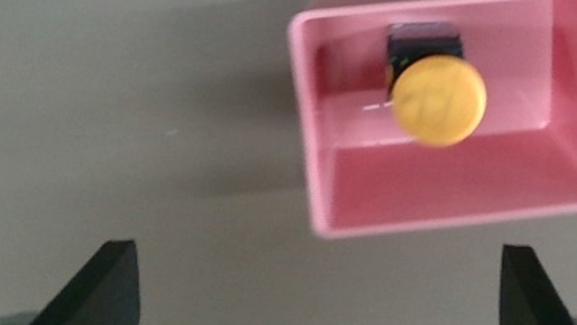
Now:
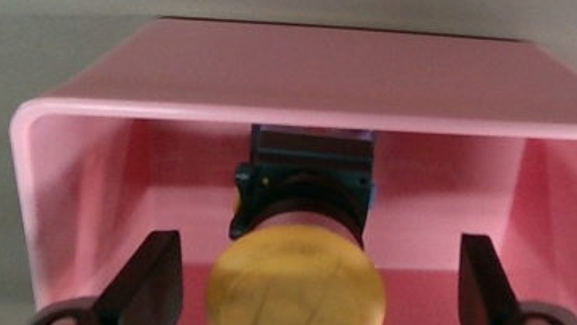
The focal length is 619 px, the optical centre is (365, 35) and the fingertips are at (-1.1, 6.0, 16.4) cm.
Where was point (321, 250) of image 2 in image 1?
[449, 65]
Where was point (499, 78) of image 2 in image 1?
out of view
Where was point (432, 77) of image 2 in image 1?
out of view
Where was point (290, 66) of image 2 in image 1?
out of view
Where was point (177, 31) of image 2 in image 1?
out of view
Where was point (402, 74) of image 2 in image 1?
out of view
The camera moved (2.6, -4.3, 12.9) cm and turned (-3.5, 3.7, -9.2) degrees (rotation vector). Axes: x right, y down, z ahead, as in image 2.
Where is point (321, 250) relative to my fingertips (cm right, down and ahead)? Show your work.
Same point in image 1: (449, 65)
Lens distortion: small
With the camera's turn undone = (449, 65) rotated by (3.5, -3.7, 9.2) degrees = (406, 37)
Shift in y = 37 - 250 = -213 px
Pixels from centre = 37 - 35 = 2 px
Depth = (focal length * move down - pixels from centre * move ahead) / shift = (619 * (-4.3) - 2 * 12.9) / (-213) = (-2661.7 - 25.8) / (-213) = -2687.5 / (-213) = 12.6 cm
Right of the camera = (x - centre x) * depth / focal length = (321 - 365) * 12.6 / 619 = -0.9 cm
Down from the camera = (y - centre y) * depth / focal length = (250 - 35) * 12.6 / 619 = 4.4 cm
From the fingertips = (right, down, depth) - fingertips = (-0.9, 4.4, 12.6) - (-1.1, 6.0, 16.4) = (0.2, -1.6, -3.8) cm
Would the fingertips close on that exact spot? no
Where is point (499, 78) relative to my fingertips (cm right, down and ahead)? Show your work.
Same point in image 1: out of view, so can't triangulate
Depth ~ 15.9 cm
Right of the camera = (x - centre x) * depth / focal length = (499 - 365) * 15.9 / 619 = 3.4 cm
Down from the camera = (y - centre y) * depth / focal length = (78 - 35) * 15.9 / 619 = 1.1 cm
From the fingertips = (right, down, depth) - fingertips = (3.4, 1.1, 15.9) - (-1.1, 6.0, 16.4) = (4.5, -4.9, -0.5) cm
Would the fingertips close on that exact spot? no
